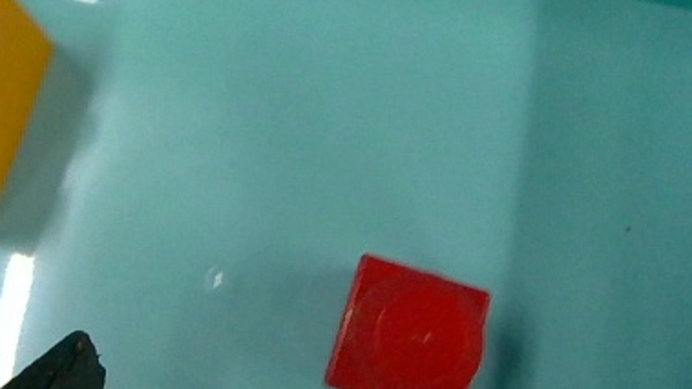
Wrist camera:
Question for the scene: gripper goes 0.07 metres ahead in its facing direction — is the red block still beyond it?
no
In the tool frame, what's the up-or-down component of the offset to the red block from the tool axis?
0.029 metres down
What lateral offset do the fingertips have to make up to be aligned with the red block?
0.005 metres right
